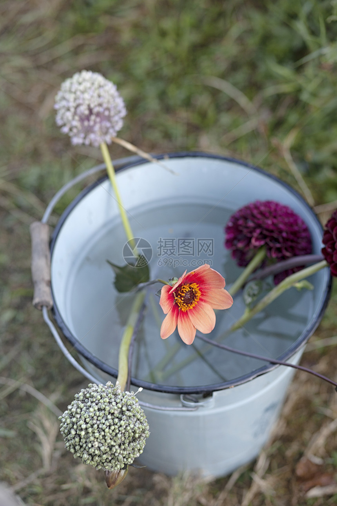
Operator: will need to grip the green allium seed head at 105,427, how wide is it
In cm, please. Roughly is fine. Answer in a sentence.
Robot: Measured across, the green allium seed head at 105,427 comes to 7 centimetres.
Operator: will need to grip the bucket rim, how wide is it
In cm, please. Roughly is fine. Tell me briefly.
Robot: Measured across, the bucket rim comes to 25 centimetres.
Operator: For my depth test, please say which of the green allium seed head at 105,427 and the wooden handle grip is the farther object. Answer in a sentence.
Robot: In terms of distance to the camera, between the green allium seed head at 105,427 and the wooden handle grip the larger belongs to the wooden handle grip.
